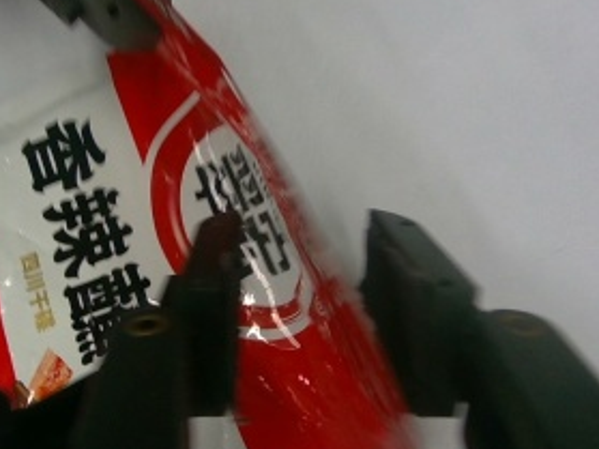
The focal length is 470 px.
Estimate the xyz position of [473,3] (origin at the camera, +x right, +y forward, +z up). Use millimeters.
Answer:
(55, 153, 71)

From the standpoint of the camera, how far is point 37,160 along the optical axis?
0.504 feet

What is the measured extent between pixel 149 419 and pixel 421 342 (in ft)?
0.144

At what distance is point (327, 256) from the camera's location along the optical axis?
0.139 metres

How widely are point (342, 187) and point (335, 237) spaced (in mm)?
16

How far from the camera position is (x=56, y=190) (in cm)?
15.2

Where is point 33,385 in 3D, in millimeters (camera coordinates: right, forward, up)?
(-81, 134, -49)

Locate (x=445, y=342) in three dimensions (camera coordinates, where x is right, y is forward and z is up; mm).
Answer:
(23, 76, -19)

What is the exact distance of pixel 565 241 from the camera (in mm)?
135

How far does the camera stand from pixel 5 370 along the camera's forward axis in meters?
0.136

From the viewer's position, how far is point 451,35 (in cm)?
15.1

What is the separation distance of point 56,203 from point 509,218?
0.142 meters

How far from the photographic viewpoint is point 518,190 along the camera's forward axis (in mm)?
140

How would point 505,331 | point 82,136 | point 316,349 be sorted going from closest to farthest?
1. point 505,331
2. point 316,349
3. point 82,136

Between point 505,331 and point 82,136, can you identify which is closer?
point 505,331

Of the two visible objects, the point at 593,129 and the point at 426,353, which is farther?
the point at 593,129

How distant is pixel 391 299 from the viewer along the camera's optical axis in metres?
0.088

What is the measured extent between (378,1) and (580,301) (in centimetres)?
11.1

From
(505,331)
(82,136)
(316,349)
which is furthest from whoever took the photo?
(82,136)

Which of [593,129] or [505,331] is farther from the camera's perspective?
[593,129]

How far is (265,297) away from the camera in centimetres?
13.9

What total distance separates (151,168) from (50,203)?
0.120ft

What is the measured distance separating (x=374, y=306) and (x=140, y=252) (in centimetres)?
8.3
